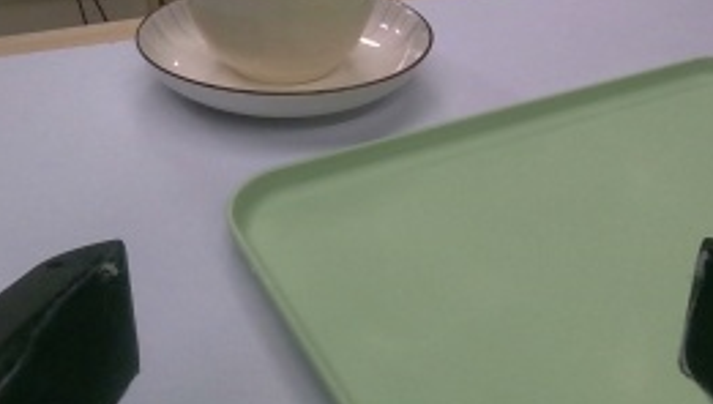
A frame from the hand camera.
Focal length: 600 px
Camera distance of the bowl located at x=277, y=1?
about 30.9 centimetres
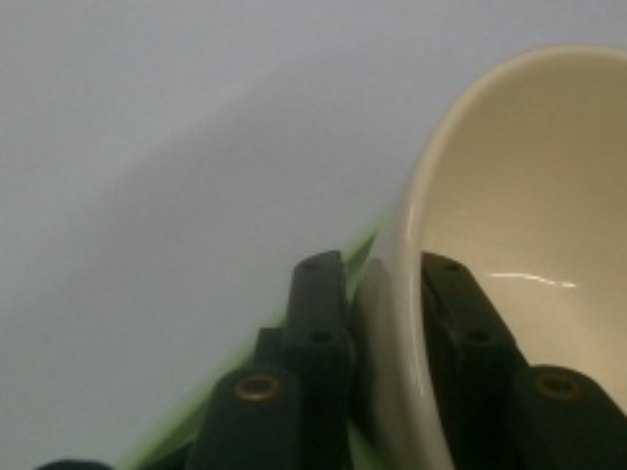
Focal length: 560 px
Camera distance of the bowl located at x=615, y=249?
about 13.6 centimetres
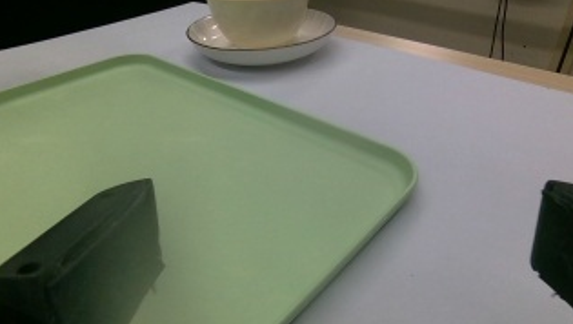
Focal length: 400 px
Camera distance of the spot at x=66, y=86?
about 42.5 centimetres
